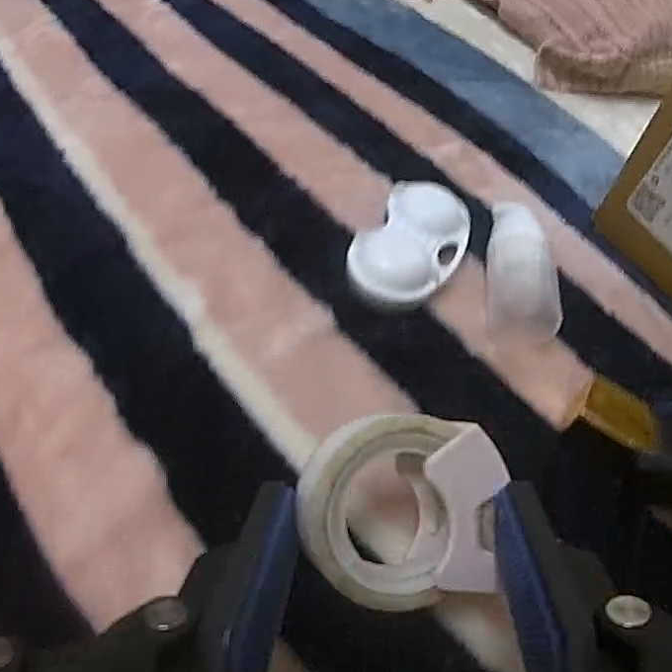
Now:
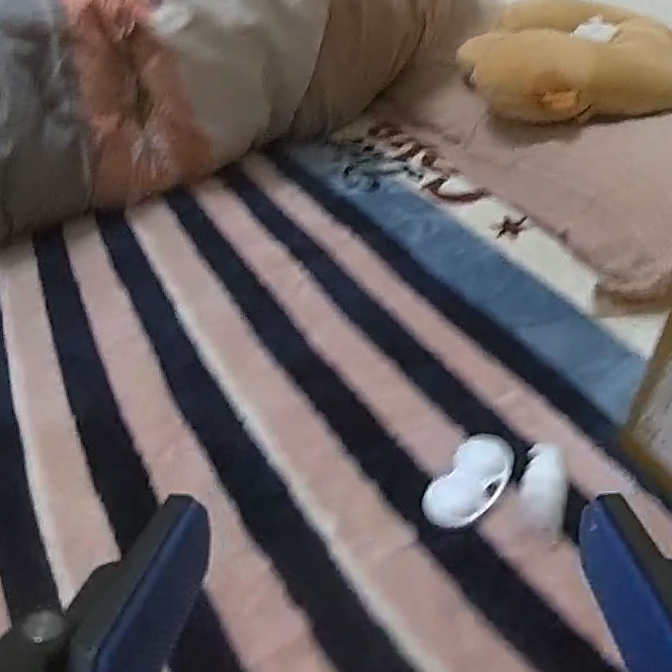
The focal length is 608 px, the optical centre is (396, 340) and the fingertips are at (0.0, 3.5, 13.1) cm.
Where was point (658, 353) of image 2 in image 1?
out of view
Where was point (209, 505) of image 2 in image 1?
out of view
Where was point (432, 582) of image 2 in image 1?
[368, 392]
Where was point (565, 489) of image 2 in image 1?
[551, 262]
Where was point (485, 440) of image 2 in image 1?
[428, 188]
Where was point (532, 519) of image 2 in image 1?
[513, 299]
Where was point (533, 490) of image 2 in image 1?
[510, 256]
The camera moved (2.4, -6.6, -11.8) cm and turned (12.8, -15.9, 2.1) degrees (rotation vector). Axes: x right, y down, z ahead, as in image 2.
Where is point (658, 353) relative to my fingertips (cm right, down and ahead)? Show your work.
Match in image 1: out of view, so can't triangulate
Depth ~ 30.1 cm
Right of the camera ~ 13.9 cm
Down from the camera ~ 0.7 cm
From the fingertips = (right, down, depth) - fingertips = (13.9, 0.7, 30.1) - (0.0, 3.5, 13.1) = (13.9, -2.8, 17.0) cm
Between the fingers? no
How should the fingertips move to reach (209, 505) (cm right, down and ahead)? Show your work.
Match in image 1: out of view, so can't triangulate
Depth ~ 30.3 cm
Right of the camera ~ -9.9 cm
Down from the camera ~ 8.7 cm
From the fingertips = (right, down, depth) - fingertips = (-9.9, 8.7, 30.3) - (0.0, 3.5, 13.1) = (-9.9, 5.2, 17.2) cm
Between the fingers? no
